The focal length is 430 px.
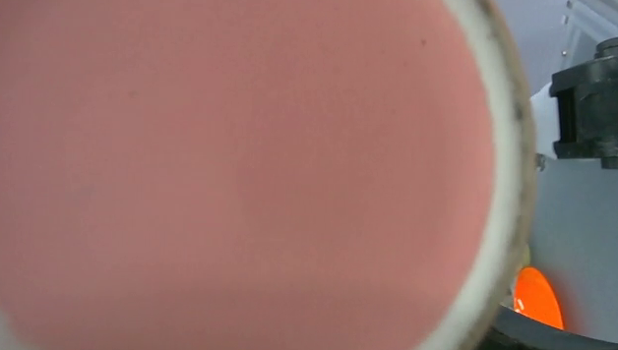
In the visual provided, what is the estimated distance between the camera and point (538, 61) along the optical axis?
0.591 metres

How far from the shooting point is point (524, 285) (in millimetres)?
690

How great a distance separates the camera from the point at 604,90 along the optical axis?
0.904 ft

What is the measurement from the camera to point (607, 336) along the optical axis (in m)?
0.511

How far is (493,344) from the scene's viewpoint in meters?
0.071

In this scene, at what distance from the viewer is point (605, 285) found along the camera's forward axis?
51.0 centimetres

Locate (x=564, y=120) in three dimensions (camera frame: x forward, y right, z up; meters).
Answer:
(0.313, 0.191, 0.041)

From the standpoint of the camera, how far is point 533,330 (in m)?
0.079

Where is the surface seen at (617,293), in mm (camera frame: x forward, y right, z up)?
(488, 357, -137)

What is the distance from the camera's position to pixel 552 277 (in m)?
0.639

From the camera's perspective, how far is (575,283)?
577mm
